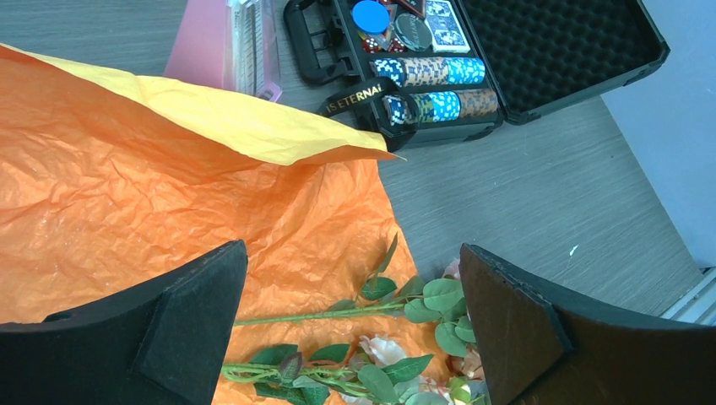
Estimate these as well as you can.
Prompt: Swinging the camera to the right, is the orange paper at (132, 191) lost from view earlier or later than the middle of the current shot?
Response: earlier

Prompt: Suppose the orange paper at (132, 191) moved straight down the image without any sideways drift. Would it end up in the right half of the frame?
Response: no

